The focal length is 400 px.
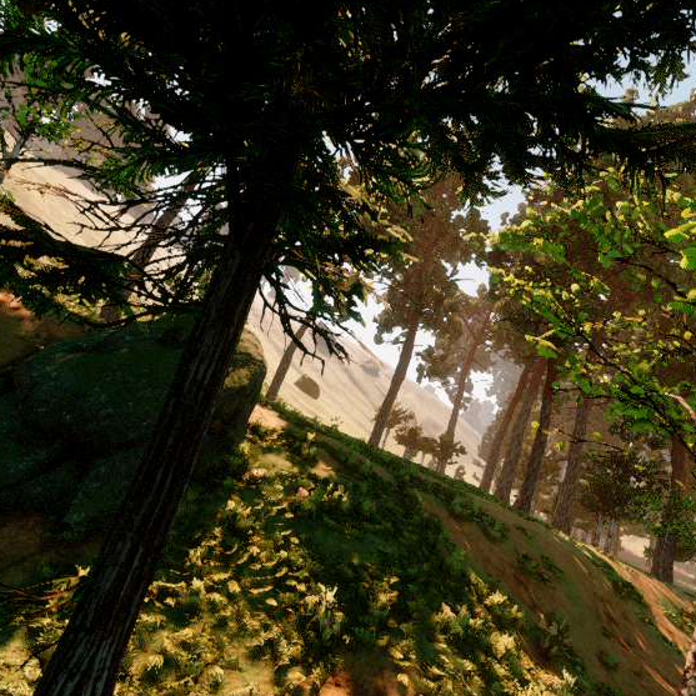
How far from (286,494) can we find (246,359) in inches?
118

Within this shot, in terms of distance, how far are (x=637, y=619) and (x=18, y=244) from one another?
1878 centimetres

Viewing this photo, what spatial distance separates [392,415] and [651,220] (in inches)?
1354

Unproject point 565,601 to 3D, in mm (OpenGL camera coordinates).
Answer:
(6473, -7580, -11709)

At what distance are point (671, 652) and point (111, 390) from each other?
1795cm

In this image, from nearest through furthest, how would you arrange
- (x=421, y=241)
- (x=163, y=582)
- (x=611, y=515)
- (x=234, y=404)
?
(x=163, y=582), (x=234, y=404), (x=611, y=515), (x=421, y=241)

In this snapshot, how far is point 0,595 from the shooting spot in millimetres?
4375

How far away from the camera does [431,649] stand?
17.7 feet

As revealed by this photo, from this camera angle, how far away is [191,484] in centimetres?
702

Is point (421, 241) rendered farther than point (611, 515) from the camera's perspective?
Yes

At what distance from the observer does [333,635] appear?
5150 millimetres

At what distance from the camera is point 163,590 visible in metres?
5.15

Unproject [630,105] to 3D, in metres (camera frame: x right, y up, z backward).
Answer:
(2.12, 1.82, -3.11)

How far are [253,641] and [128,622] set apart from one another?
2.30 metres

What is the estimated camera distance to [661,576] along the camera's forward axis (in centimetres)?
2312

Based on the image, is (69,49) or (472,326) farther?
(472,326)

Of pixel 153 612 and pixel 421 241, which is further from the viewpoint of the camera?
pixel 421 241

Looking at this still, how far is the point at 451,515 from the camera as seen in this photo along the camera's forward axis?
12.0 metres

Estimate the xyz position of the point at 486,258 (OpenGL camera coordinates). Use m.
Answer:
(8.01, 5.15, -23.45)

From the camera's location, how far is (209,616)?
498 cm

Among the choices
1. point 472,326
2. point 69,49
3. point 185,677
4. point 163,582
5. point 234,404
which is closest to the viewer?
point 69,49

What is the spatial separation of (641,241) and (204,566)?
437 inches

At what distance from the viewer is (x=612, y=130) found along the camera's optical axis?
11.1 feet
